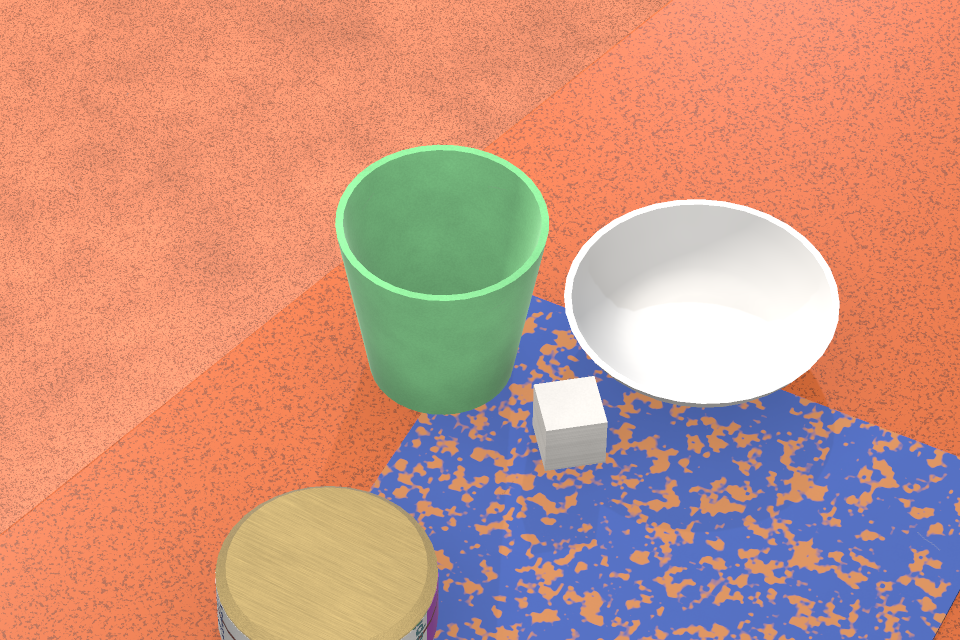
Prompt: Tell me how far into the scene the cube at pixel 569,423 sits, measured from the camera.
Response: 5.3 feet

Prompt: Would you say point 308,495 sits under 11 feet away from the camera?
Response: Yes

Prompt: What's the distance to the bowl at pixel 701,302 from the camera position?
Response: 5.6 feet

Prompt: What distance is the cup at pixel 441,249 from the camera at?
Response: 5.5 feet

Prompt: Depth reading at point 469,264?
Response: 5.5 feet

